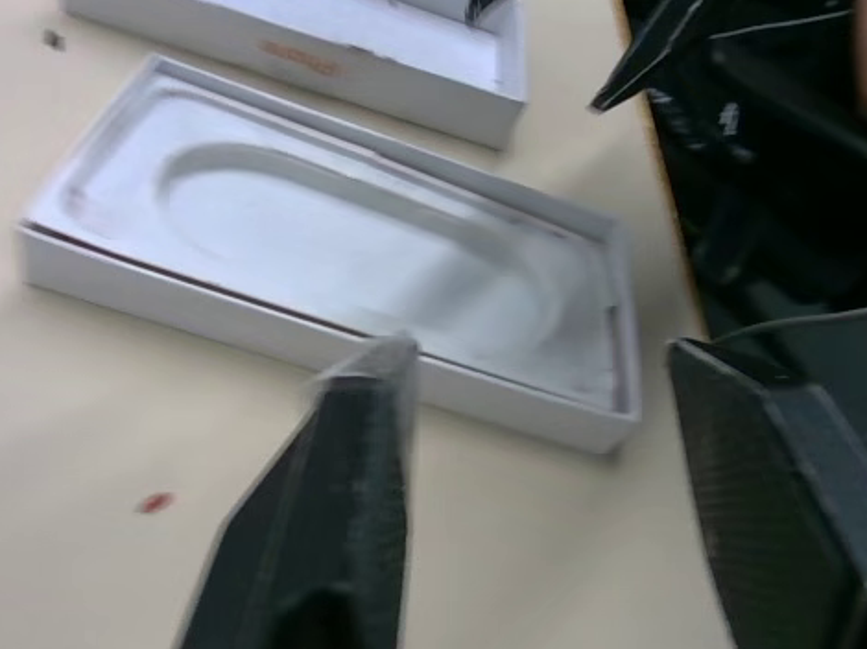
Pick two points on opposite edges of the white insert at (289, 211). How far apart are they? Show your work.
Actual size: about 18.0 cm
Opposite edges: (83, 140), (620, 326)
Size in pixels = sqrt((620 - 83)^2 + (326 - 140)^2) = 568 px
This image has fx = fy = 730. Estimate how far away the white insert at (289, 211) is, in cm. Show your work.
Depth = focal length * actual size / size in pixels = 730 * 18.0 / 568 = 23.1 cm
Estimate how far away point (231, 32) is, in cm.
27.8
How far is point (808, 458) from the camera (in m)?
0.068
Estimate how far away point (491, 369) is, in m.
0.217
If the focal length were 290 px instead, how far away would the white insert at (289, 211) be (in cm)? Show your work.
Depth = focal length * actual size / size in pixels = 290 * 18.0 / 568 = 9.2 cm
